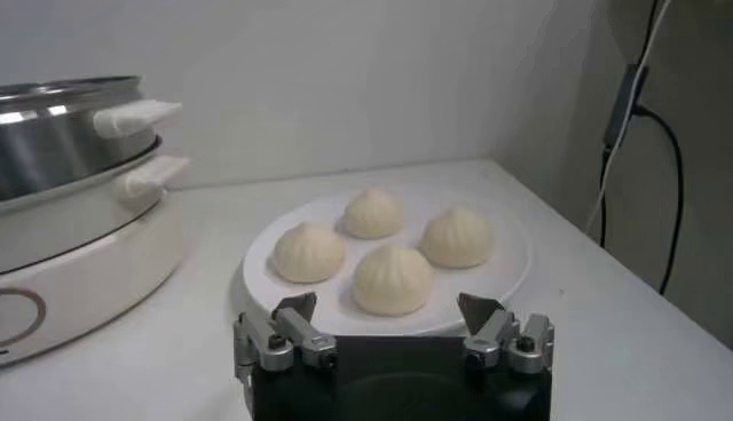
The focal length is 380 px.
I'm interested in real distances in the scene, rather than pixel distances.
1. What's the spatial distance between the spot at pixel <623, 132> and the spot at pixel <465, 145>?
25.8 centimetres
2. What's the depth of the spot at pixel <465, 145> in this frame?
72.8 centimetres
3. Measure the spot at pixel <378, 344> to the spot at pixel <222, 189>, straight line.
62.5 centimetres
4. Depth to the spot at pixel <378, 344>, please.
16.3 centimetres
5. What is the depth value of the spot at pixel <706, 243>?
68.4 centimetres
6. What is the distance between the camera and the spot at pixel <181, 349>?
33.9 centimetres
7. Which object, the spot at pixel <323, 357> or the spot at pixel <623, 132>, has more distance to the camera?
the spot at pixel <623, 132>
8. what depth is the spot at pixel <222, 189> at
71.0 centimetres
